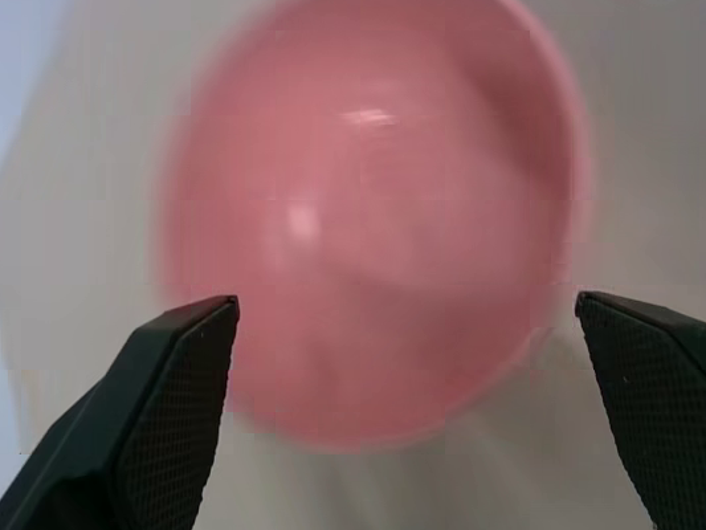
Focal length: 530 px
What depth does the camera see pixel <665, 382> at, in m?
0.074m
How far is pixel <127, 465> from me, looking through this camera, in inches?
2.3in
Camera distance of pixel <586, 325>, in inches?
3.9in
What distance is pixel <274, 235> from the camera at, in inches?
7.7in
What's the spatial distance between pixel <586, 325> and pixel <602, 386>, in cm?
1.2cm
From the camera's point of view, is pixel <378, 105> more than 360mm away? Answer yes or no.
no
